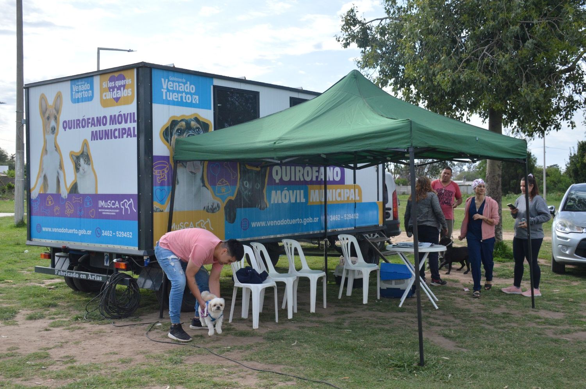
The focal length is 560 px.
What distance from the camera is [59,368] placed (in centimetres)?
473

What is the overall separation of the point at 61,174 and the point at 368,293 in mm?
4620

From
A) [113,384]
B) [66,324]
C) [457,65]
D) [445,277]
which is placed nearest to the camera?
[113,384]

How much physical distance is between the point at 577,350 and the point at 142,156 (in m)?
4.94

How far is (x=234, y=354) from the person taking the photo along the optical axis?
5.18 meters

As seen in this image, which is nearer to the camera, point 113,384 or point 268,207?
point 113,384

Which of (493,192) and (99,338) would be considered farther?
(493,192)

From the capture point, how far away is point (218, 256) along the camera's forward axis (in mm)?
5477

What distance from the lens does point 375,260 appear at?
1055 cm

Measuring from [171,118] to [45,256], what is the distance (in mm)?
2712

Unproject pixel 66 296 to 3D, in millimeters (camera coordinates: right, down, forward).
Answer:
(-3182, 1441, 7844)

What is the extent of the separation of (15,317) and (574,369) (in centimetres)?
602

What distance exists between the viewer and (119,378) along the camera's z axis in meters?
4.46

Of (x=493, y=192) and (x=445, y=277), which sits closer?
(x=445, y=277)

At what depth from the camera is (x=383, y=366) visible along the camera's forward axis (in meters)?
4.79

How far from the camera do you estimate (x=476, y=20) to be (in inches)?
454

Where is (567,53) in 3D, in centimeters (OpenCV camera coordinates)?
(525, -270, 1066)

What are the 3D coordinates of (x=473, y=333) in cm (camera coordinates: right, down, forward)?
(193, 149, 598)

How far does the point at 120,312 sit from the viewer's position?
6.59 m

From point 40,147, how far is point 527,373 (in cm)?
640

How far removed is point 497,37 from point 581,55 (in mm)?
1623

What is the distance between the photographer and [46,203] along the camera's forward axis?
7414mm

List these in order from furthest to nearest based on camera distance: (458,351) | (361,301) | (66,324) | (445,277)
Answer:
(445,277) > (361,301) > (66,324) > (458,351)
